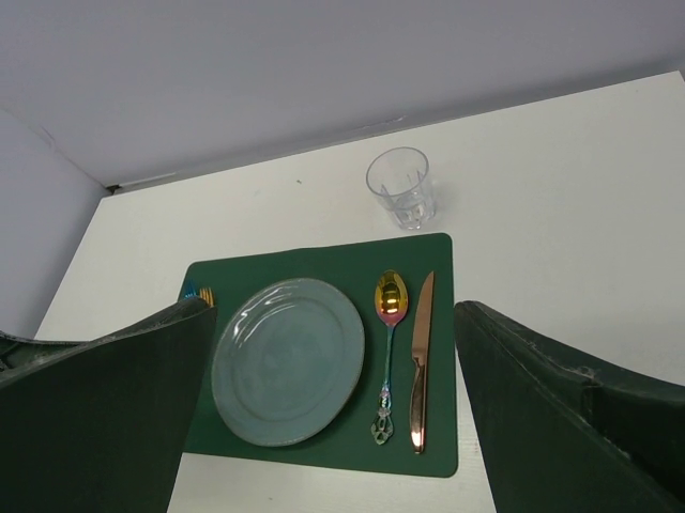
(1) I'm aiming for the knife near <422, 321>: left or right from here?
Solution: right
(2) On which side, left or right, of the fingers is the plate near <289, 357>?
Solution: left
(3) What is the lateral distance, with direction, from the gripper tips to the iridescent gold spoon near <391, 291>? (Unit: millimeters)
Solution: right by 66 mm
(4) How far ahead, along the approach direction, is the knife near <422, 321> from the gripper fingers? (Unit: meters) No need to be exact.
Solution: about 0.19 m
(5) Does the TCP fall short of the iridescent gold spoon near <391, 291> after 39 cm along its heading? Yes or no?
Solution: no
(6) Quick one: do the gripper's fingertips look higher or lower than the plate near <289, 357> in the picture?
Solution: higher
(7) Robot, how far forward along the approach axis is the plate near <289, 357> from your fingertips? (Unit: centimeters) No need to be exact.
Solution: about 17 cm
